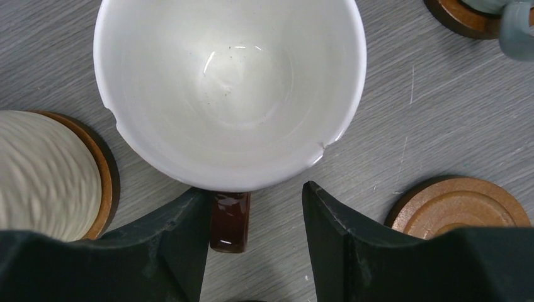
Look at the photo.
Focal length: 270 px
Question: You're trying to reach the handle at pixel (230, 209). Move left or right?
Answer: Left

